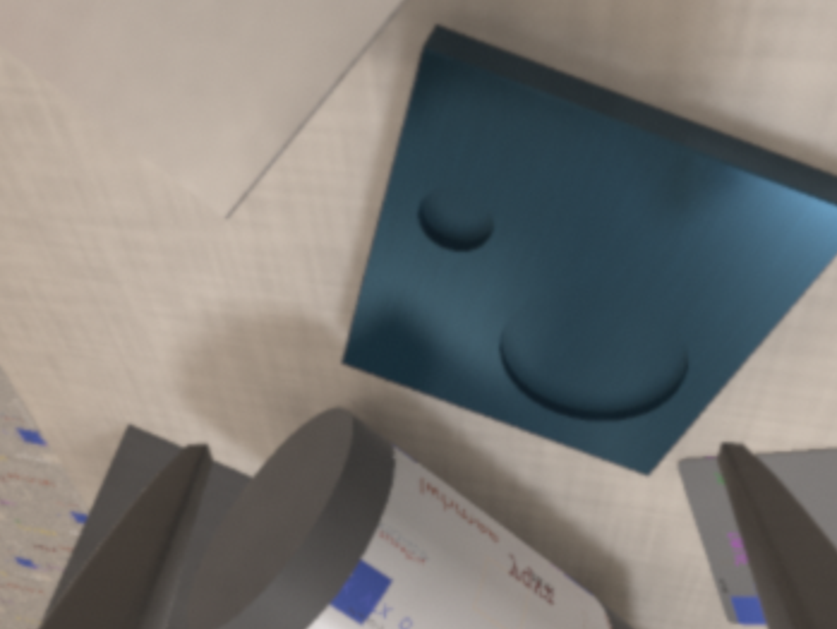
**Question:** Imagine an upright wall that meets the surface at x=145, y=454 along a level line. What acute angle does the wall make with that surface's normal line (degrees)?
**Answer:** 40

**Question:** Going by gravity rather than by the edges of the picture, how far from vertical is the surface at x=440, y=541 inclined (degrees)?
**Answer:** 1

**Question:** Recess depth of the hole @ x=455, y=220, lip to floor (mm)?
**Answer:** 4

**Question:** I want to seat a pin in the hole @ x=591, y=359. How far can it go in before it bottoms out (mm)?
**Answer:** 3

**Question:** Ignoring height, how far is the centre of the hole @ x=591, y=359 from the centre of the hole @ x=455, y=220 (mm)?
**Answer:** 46

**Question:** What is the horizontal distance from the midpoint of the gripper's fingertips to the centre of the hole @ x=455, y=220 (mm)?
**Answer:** 16

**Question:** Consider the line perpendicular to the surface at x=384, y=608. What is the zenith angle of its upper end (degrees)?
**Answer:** 54

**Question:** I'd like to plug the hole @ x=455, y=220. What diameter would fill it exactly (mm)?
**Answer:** 16

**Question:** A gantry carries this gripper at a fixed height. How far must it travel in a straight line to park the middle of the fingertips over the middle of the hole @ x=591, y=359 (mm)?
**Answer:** 30

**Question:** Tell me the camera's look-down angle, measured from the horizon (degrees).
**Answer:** 46

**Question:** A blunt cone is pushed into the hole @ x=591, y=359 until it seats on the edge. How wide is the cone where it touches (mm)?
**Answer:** 43

